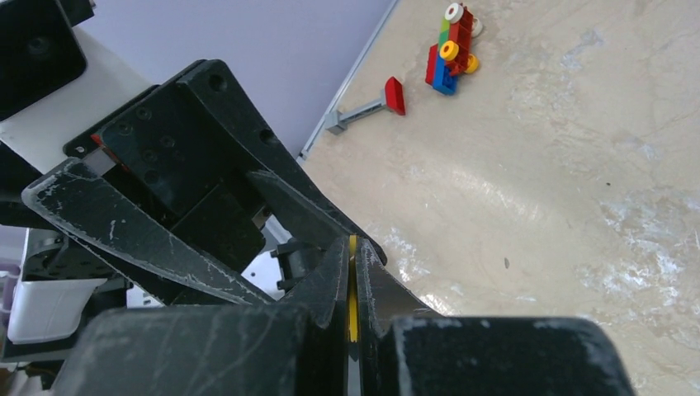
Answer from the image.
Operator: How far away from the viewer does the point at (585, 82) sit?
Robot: approx. 473 mm
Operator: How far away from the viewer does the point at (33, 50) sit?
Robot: approx. 126 mm
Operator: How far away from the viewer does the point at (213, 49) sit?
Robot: approx. 585 mm
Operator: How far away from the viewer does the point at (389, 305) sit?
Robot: approx. 80 mm
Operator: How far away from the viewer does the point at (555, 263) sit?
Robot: approx. 451 mm
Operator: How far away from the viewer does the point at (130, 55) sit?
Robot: approx. 520 mm
